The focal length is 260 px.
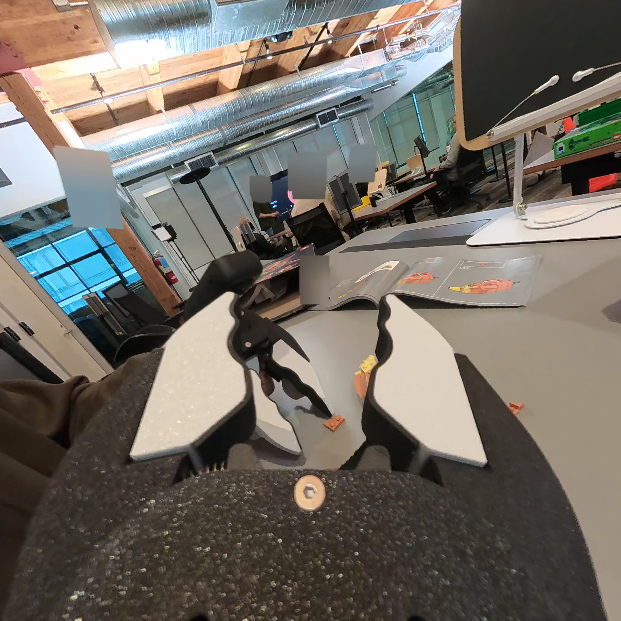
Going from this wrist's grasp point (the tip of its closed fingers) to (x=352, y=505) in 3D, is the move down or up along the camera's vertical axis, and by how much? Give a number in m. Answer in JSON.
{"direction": "down", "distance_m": 0.044}

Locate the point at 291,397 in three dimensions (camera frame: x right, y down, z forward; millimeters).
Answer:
(-22, 101, 302)

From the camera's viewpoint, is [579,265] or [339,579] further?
[579,265]

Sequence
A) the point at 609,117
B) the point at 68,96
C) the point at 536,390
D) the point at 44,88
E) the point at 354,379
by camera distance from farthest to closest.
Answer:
the point at 68,96
the point at 44,88
the point at 609,117
the point at 354,379
the point at 536,390

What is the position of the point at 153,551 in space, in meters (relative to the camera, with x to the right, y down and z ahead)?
(-0.025, 0.039, 0.042)

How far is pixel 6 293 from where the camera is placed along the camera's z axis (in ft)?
8.984

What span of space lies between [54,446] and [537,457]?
402mm

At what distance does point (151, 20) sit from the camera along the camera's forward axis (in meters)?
1.966

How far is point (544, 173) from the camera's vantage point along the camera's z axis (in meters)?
3.651

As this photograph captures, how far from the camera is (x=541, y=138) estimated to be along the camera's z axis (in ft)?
10.187

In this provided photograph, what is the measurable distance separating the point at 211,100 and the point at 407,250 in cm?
498.9

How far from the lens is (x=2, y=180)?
3.020 m

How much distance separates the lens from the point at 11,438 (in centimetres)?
24.8

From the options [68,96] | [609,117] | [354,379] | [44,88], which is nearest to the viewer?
[354,379]

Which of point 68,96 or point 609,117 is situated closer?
point 609,117

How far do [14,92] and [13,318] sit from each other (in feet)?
6.353

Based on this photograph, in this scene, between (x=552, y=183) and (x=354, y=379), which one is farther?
(x=552, y=183)

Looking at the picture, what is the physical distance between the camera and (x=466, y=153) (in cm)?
331.4

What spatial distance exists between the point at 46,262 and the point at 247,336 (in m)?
5.919

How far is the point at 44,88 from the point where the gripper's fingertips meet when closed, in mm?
4818

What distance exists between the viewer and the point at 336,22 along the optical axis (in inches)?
162.27

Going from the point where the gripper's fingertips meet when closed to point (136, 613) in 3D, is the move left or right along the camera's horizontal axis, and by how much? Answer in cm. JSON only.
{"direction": "left", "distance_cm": 2.4}

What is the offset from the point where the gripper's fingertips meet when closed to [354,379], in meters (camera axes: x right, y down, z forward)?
(0.050, 0.087, 0.150)

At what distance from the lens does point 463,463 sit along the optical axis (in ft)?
0.195

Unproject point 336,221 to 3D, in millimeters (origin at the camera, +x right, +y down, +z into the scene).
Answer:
(250, -868, 2530)

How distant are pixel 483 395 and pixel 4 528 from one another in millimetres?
328

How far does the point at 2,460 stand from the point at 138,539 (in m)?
0.306
